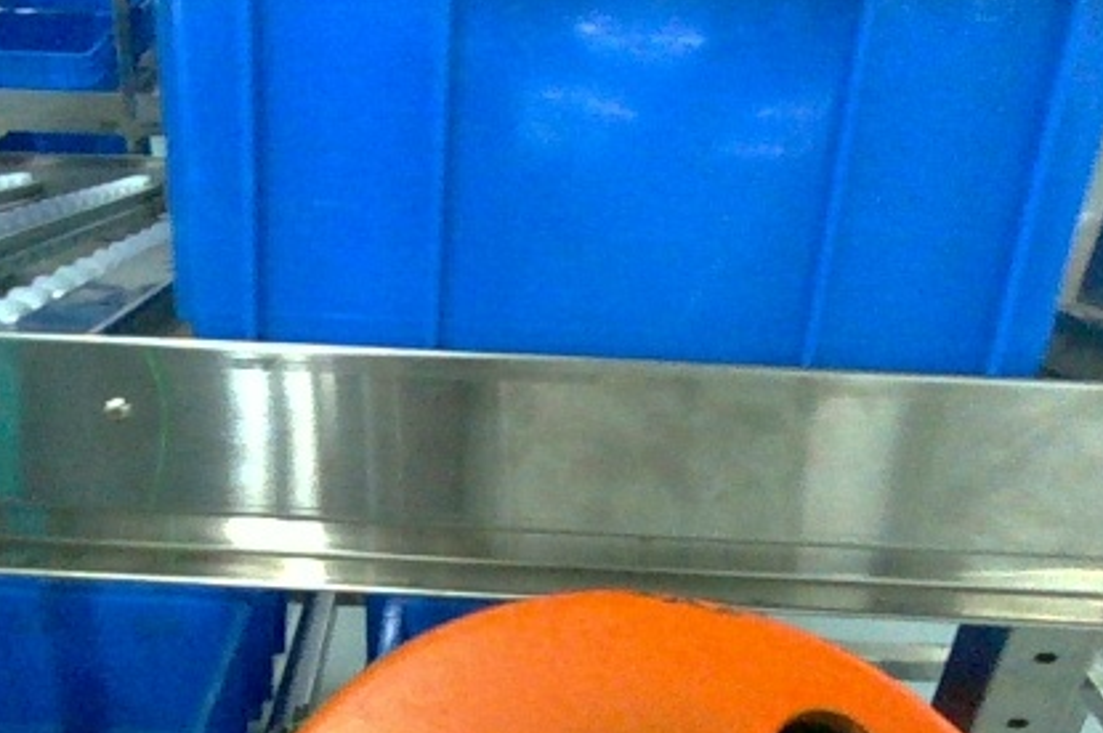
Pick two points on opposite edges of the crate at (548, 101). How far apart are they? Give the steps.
Physical size ~ 31.4 cm
Edges: (163, 83), (1100, 128)
Apparent size = sqrt((1100 - 163)**2 + (128 - 83)**2) = 938 px
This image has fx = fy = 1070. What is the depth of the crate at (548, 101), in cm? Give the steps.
Distance = focal length * physical size / apparent size = 1070 * 31.4 / 938 = 35.8 cm
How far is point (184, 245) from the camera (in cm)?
38.9
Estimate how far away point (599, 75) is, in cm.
34.9
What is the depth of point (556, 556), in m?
0.41
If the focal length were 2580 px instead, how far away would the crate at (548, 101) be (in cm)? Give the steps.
Distance = focal length * physical size / apparent size = 2580 * 31.4 / 938 = 86.4 cm
